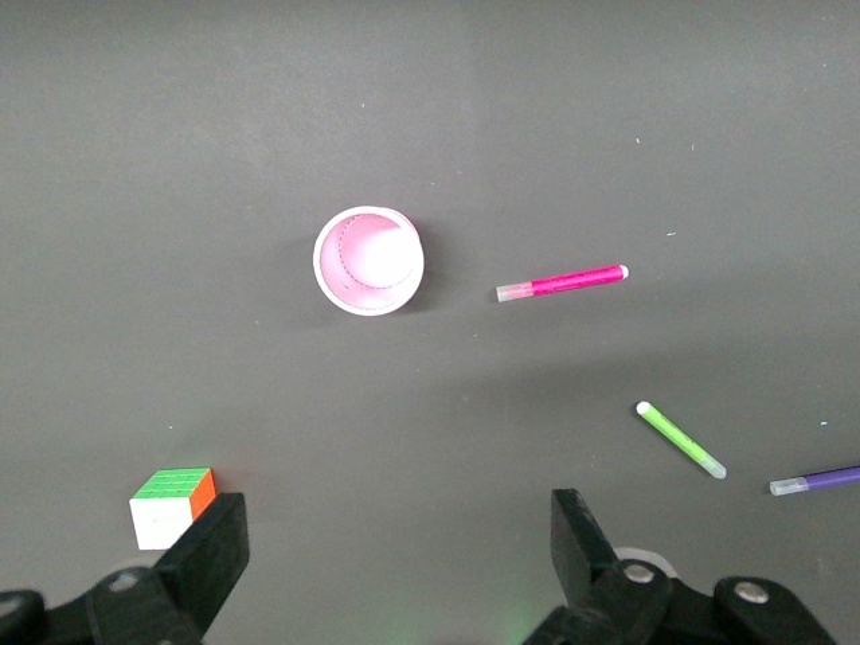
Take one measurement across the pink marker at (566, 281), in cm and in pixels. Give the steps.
Actual size ≈ 13.5 cm
Opposite edges: (497, 294), (628, 271)
Size in the image = √((628 − 497)² + (294 − 271)²) = 133 px
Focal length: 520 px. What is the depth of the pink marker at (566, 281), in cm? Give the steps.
Depth = focal length × actual size / size in the image = 520 × 13.5 / 133 = 52.8 cm
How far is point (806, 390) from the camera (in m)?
0.568
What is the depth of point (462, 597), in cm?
63.5
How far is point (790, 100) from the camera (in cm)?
49.0
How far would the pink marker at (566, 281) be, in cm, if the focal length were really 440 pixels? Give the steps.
Depth = focal length × actual size / size in the image = 440 × 13.5 / 133 = 44.7 cm
